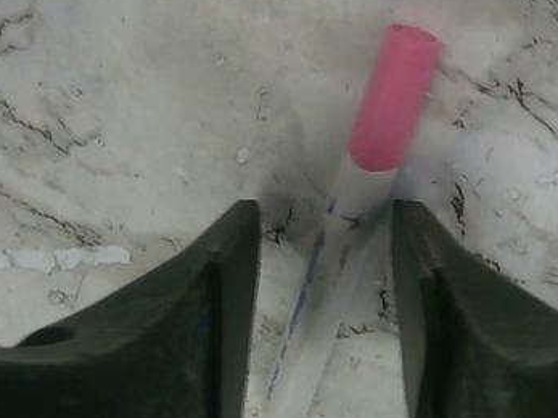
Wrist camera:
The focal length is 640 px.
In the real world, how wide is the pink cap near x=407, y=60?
1.3 centimetres.
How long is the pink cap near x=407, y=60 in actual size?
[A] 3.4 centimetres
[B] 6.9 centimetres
A
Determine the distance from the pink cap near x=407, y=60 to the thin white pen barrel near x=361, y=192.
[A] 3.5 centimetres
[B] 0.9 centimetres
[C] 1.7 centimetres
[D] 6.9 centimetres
A
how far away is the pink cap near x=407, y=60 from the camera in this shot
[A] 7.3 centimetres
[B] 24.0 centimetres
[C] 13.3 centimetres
C
